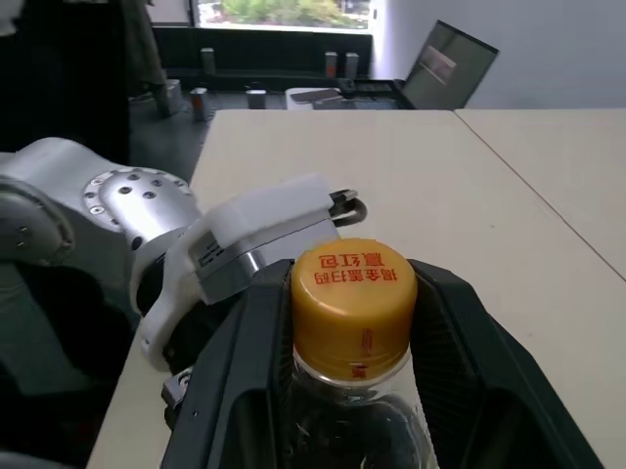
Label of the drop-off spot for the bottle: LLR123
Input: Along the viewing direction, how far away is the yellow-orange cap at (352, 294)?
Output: Roughly 3.2 inches.
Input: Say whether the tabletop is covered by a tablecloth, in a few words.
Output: No, it is bare.
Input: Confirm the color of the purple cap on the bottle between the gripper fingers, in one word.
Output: Yellow
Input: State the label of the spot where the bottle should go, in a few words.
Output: LLR123
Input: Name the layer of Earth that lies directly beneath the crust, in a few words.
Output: The mantle
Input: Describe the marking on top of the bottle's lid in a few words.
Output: Red printed Chinese characters
